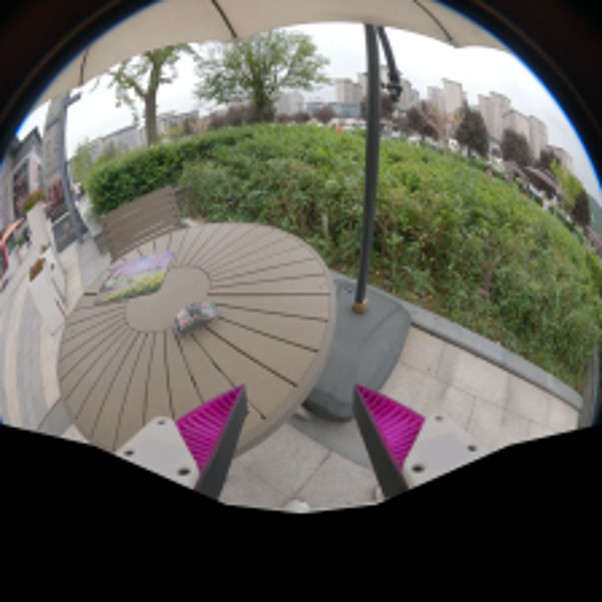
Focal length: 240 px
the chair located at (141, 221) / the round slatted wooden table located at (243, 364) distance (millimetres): 1212
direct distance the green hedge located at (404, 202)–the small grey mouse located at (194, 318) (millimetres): 1541
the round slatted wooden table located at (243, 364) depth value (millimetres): 393
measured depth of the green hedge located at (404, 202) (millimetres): 1433
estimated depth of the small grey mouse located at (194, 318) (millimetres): 440
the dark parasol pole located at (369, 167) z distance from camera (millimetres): 797
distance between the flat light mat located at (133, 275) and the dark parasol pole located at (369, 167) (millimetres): 938
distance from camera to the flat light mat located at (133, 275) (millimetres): 603
